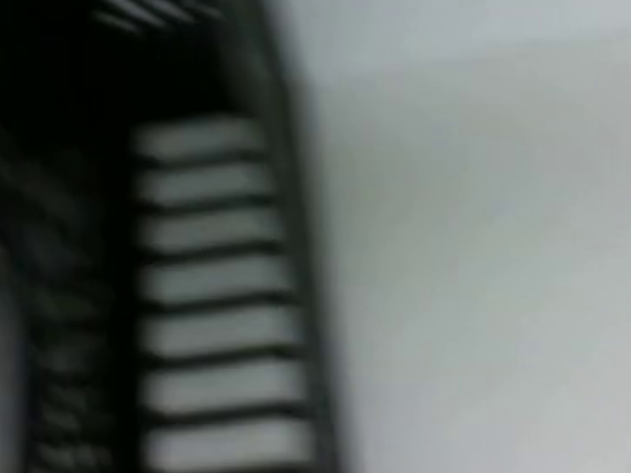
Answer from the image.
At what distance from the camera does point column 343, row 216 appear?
44.4 cm
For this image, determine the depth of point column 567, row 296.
40.8 cm
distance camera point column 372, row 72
46.9 cm
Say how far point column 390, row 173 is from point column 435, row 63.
5.6 cm
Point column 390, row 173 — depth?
45.1 cm
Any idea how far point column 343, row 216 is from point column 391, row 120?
5.1 cm
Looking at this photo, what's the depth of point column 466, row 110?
46.0 cm
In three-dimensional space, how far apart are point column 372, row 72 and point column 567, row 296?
13.4 cm
